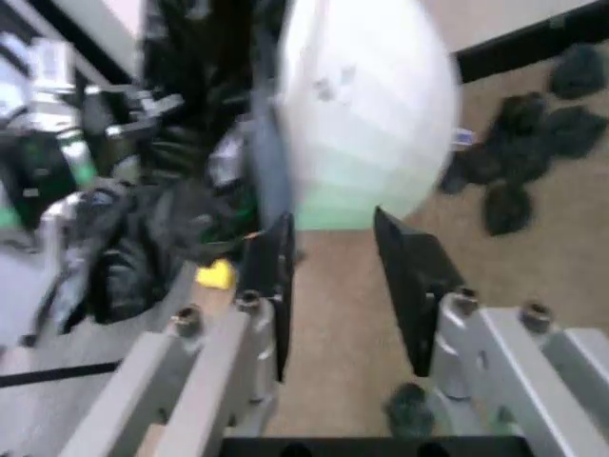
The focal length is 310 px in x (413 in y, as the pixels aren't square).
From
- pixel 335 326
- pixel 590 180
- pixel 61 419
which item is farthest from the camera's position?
pixel 61 419

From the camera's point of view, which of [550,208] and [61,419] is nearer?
[550,208]

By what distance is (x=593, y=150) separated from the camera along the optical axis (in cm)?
39.9

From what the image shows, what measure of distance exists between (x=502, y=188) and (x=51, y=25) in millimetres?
1288

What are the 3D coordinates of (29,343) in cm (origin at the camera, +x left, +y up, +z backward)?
(125.7, -39.6, -141.7)

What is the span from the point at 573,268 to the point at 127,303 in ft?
3.010

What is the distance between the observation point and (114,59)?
3.669 ft

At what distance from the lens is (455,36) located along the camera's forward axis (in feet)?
1.671

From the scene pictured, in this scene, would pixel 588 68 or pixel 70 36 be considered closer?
pixel 588 68

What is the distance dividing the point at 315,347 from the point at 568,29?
52.6 cm

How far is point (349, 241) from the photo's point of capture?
1.917 feet

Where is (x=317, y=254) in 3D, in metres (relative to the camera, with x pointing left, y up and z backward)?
(-0.031, -0.038, -0.620)

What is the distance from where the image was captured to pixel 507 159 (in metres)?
0.464

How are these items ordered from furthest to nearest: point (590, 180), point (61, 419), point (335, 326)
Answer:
1. point (61, 419)
2. point (335, 326)
3. point (590, 180)

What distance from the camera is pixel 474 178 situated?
487 mm

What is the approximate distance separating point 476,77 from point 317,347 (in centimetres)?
45.0

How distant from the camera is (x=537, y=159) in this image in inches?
17.24

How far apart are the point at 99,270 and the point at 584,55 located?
3.486ft

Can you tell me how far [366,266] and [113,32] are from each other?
1032mm

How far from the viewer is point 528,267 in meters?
0.399

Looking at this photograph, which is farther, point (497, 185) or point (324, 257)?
point (324, 257)

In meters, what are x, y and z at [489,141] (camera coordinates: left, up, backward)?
(-0.300, 0.105, -0.492)

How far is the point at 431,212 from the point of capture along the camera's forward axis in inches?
20.12
